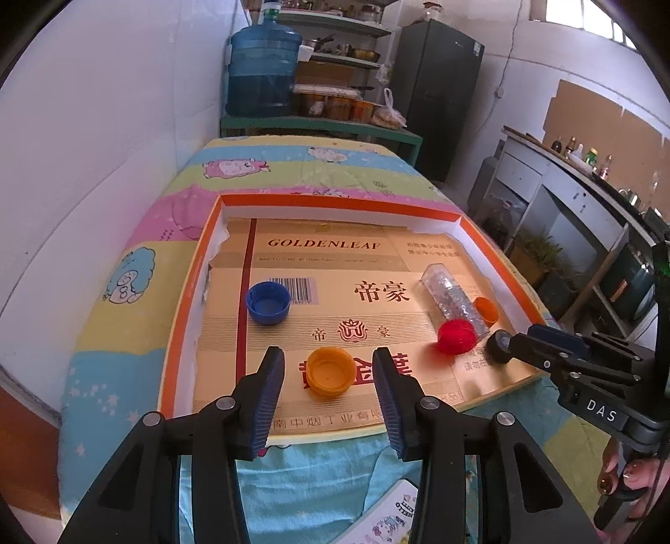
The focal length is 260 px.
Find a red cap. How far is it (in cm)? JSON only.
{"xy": [457, 337], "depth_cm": 17.0}
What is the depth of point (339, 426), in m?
0.135
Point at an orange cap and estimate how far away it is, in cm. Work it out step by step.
Position in the image: (331, 367)
Edge pixels: (305, 372), (356, 372)
Span in pixels = 356 − 305 = 51 px
Real span ≈ 3.0 cm
Depth = focal length × real span ÷ span in pixels = 260 × 3.0 ÷ 51 = 15.3 cm
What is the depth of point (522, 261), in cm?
106.7
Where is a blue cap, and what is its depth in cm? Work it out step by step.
Position in the image: (268, 299)
Edge pixels: (246, 303), (290, 303)
Span in pixels = 290 − 246 = 44 px
Real span ≈ 3.1 cm
Depth = focal length × real span ÷ span in pixels = 260 × 3.1 ÷ 44 = 18.3 cm
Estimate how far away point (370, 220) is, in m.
0.292
